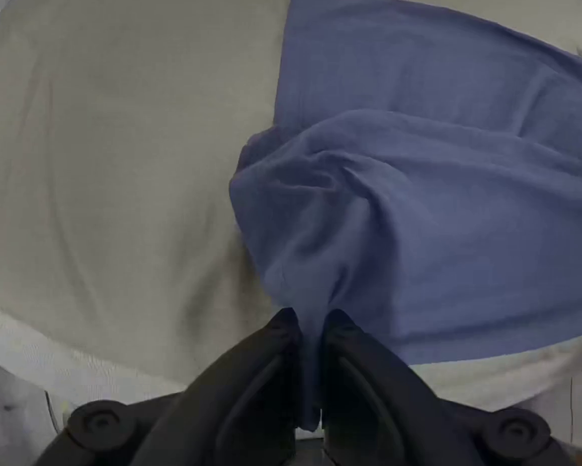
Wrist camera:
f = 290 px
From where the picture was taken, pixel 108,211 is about 16.9 cm away.
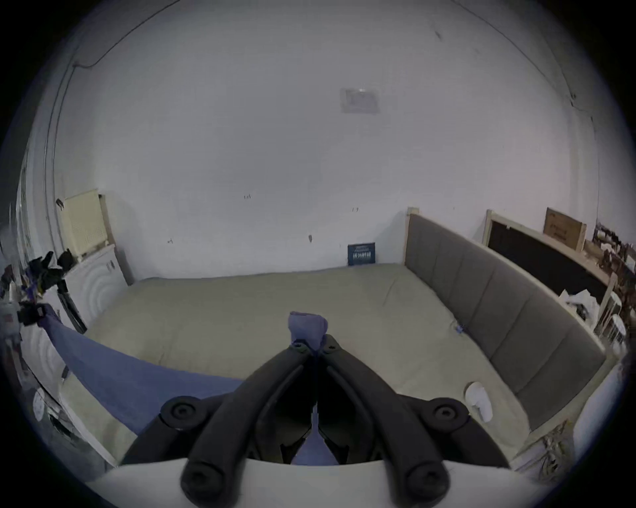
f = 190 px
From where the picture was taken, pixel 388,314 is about 69.7 cm away.
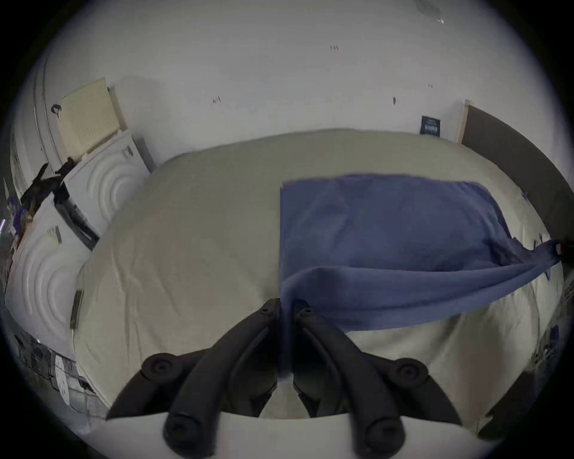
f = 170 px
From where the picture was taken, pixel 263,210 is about 35.5 cm away.
